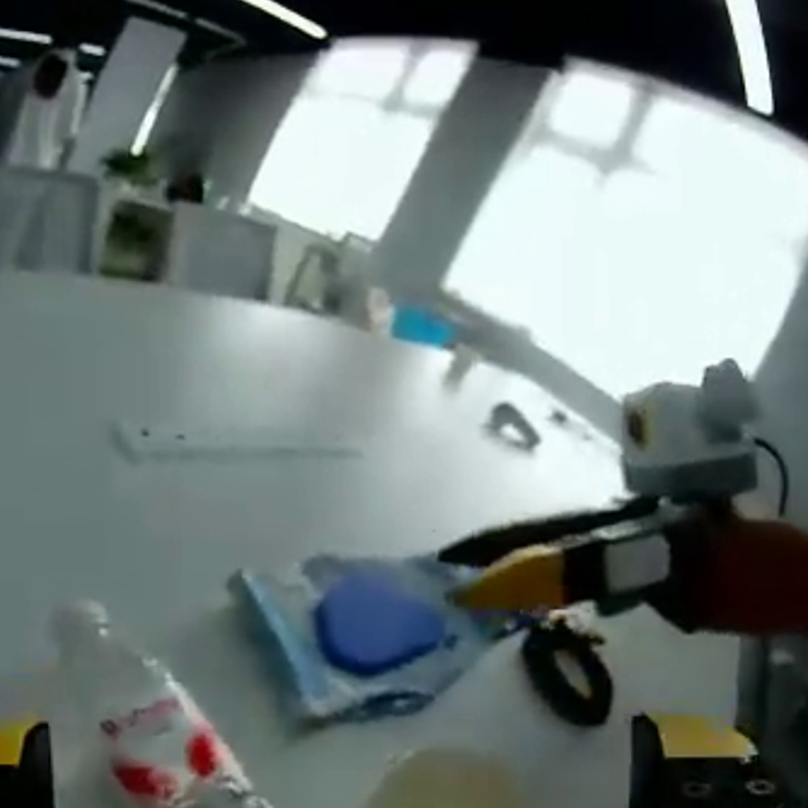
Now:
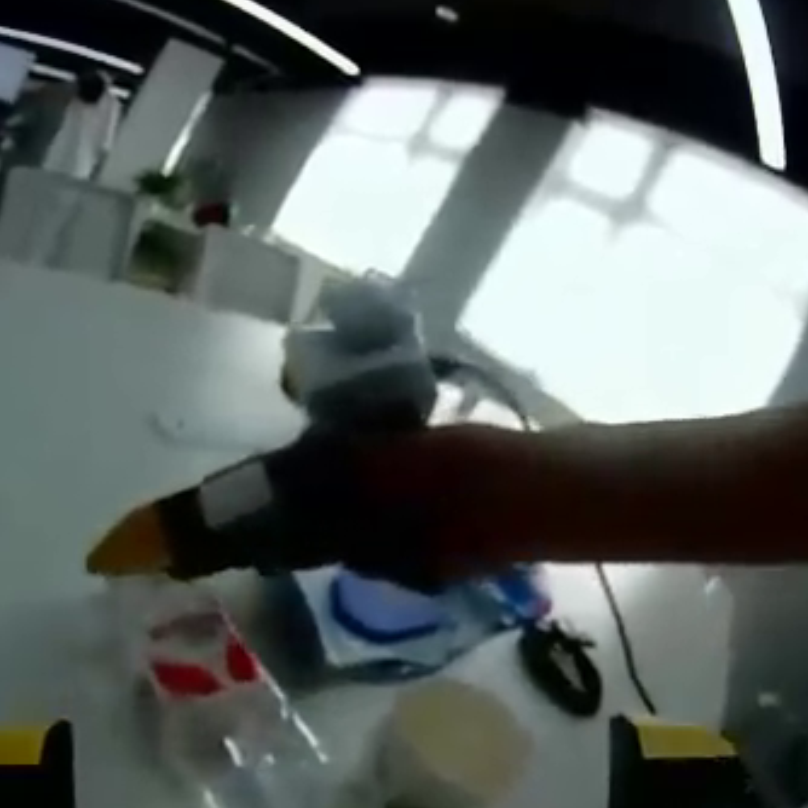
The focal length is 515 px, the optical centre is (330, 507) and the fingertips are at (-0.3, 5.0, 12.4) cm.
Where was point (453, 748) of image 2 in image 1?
out of view
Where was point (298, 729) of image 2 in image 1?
out of view
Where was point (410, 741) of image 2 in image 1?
out of view
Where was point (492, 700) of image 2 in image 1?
[481, 769]
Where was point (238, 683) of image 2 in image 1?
[200, 778]
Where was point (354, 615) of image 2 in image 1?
[341, 646]
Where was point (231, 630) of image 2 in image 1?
[191, 717]
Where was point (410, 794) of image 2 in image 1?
out of view
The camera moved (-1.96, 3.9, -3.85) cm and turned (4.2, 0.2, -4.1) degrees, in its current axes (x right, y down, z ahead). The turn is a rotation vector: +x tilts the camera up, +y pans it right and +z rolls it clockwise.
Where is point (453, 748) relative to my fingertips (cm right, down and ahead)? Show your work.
Match in image 1: out of view, so can't triangulate
Estimated depth: about 19.0 cm
Right of the camera: about 5.0 cm
Down from the camera: about 9.9 cm
Offset = (right, down, depth) - fingertips = (5.0, 9.9, 19.0) - (-0.3, 5.0, 12.4) = (5.3, 4.9, 6.6) cm
Between the fingers? no
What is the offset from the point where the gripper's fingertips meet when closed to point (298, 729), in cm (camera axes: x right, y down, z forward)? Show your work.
Match in image 1: out of view, so can't triangulate
Estimated depth: about 20.4 cm
Right of the camera: about -1.3 cm
Down from the camera: about 9.4 cm
Offset = (right, down, depth) - fingertips = (-1.3, 9.4, 20.4) - (-0.3, 5.0, 12.4) = (-1.0, 4.4, 8.0) cm
Between the fingers? no
